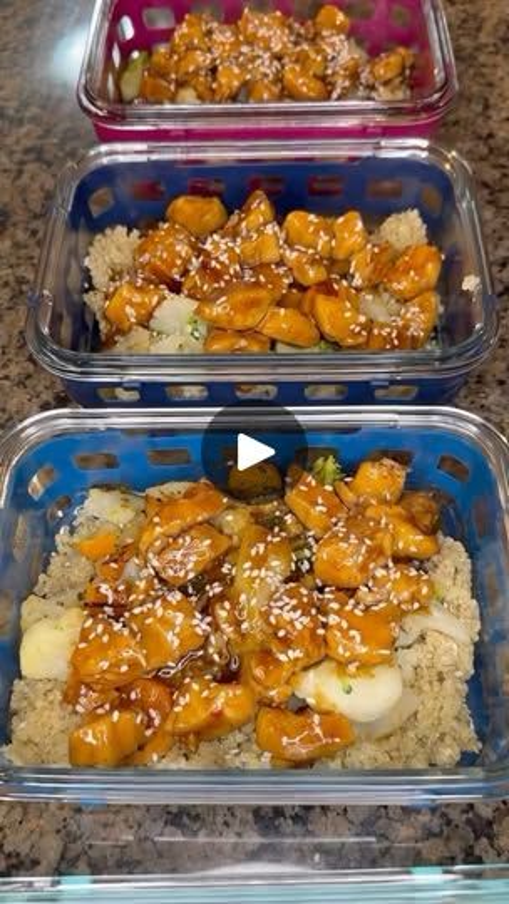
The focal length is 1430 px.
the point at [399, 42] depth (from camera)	762 millimetres
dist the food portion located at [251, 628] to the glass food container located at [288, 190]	233 millimetres
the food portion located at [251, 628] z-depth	549 millimetres
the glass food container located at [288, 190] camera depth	680 millimetres
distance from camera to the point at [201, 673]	546 millimetres
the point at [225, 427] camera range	574 millimetres
